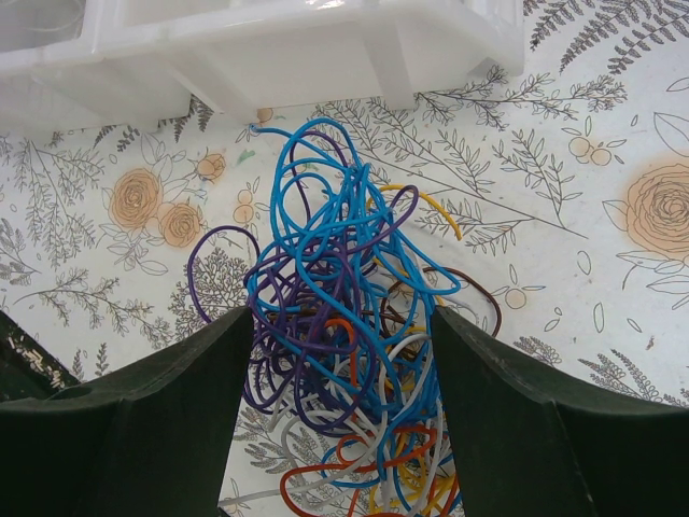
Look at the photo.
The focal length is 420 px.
### Could you work out the distance between the surface at <192, 380> and the surface at <548, 103>?
0.200 metres

### Give the 3D distance separating the surface at <503, 451> and the surface at <149, 31>.
0.201 metres

### closer to camera: the surface at <228, 171> or the surface at <544, 353>?
The surface at <544, 353>

### I'd like to know which is nearer the camera: the surface at <149, 31> or the surface at <192, 380>.
The surface at <192, 380>

### How far off is the surface at <548, 103> from whoever took this picture?
0.202 metres

